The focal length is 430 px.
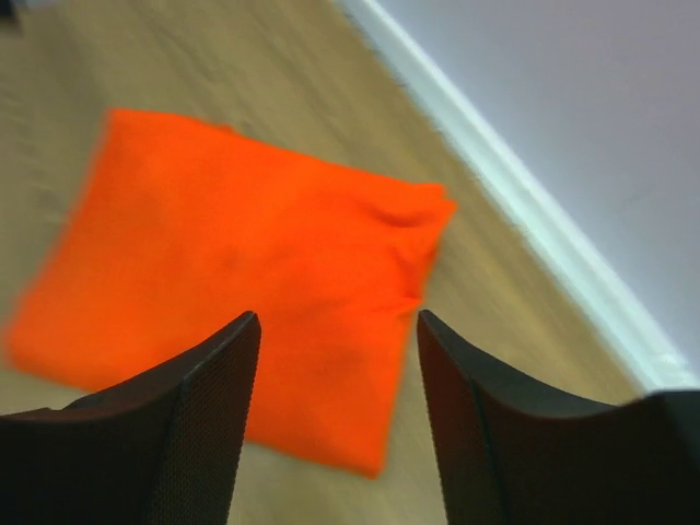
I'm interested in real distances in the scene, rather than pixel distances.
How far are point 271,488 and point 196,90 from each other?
33.1 centimetres

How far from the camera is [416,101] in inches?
15.44

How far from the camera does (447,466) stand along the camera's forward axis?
0.332 ft

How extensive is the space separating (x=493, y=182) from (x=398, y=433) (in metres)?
0.218

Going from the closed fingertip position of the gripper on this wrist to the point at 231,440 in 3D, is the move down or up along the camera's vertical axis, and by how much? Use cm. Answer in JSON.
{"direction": "down", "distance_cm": 2.7}

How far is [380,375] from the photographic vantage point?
26.6 cm

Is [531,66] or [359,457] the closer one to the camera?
[359,457]

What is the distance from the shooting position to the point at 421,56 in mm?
421

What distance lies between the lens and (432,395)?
118 mm

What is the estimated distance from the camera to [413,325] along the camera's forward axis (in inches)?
11.41

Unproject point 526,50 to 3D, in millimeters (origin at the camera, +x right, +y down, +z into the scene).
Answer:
(132, -163, 325)

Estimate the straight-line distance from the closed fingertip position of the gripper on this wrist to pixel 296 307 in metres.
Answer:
0.137

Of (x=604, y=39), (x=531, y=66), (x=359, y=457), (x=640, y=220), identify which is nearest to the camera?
(x=359, y=457)

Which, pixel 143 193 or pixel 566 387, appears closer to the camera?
pixel 566 387

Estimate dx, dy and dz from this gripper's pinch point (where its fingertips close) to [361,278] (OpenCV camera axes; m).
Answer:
(0.011, -0.011, 0.145)

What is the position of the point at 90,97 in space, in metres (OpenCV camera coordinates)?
(-0.231, -0.148, 0.376)

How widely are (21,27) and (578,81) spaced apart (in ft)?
1.615

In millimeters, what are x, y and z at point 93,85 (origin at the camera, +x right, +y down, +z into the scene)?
(-231, -161, 382)

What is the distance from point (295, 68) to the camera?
401 millimetres

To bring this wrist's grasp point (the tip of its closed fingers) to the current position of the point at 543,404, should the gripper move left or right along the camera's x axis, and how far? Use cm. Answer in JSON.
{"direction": "right", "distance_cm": 3.6}

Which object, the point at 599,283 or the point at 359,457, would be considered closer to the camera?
the point at 359,457

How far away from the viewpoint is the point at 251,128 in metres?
0.370

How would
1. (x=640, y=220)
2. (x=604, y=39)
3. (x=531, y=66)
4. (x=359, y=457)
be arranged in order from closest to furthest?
(x=359, y=457), (x=604, y=39), (x=640, y=220), (x=531, y=66)

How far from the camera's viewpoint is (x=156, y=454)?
0.236ft

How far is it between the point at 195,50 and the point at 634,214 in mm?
399

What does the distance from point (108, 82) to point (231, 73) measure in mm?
109

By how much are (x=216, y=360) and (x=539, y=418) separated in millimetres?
74
